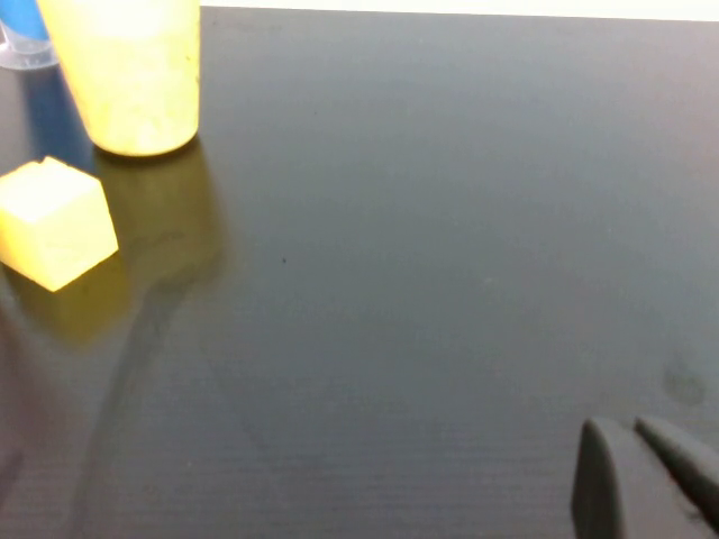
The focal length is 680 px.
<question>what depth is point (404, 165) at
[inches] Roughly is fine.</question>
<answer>About 15 inches.</answer>
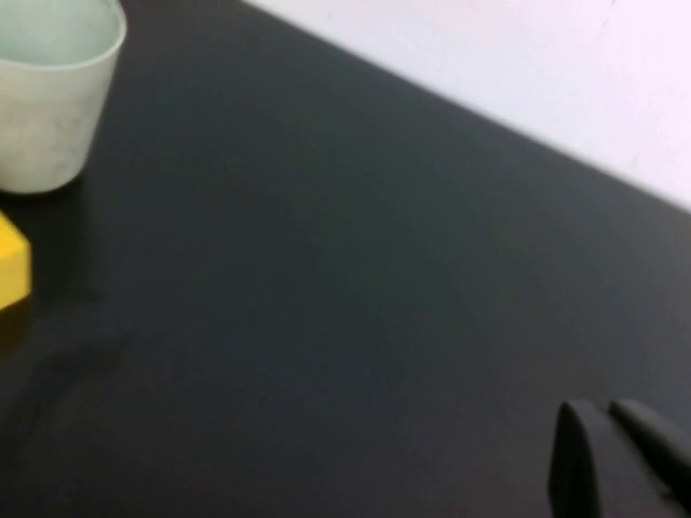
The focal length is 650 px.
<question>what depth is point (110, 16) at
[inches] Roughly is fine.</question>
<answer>About 12 inches.</answer>
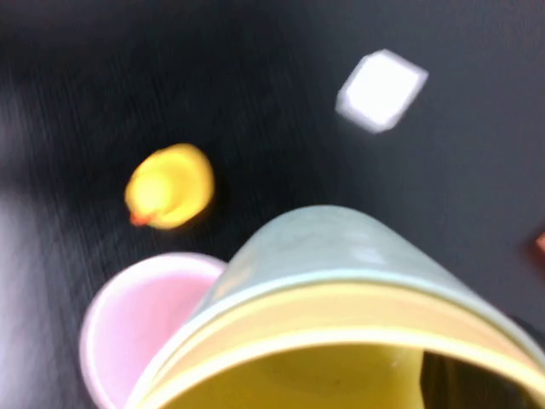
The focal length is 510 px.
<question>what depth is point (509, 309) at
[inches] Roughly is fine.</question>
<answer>About 13 inches.</answer>
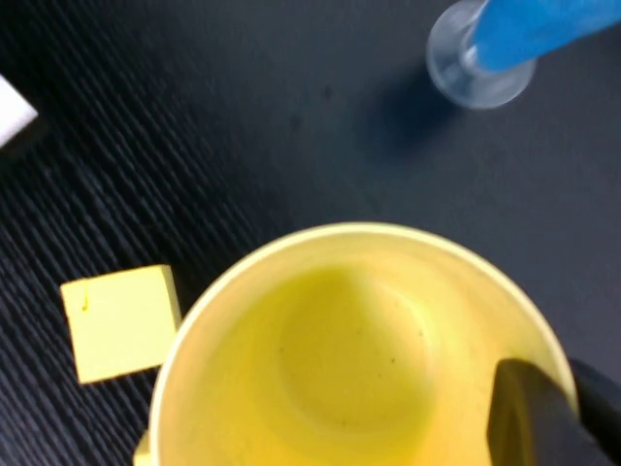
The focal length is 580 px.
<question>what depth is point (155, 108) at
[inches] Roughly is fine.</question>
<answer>About 11 inches.</answer>
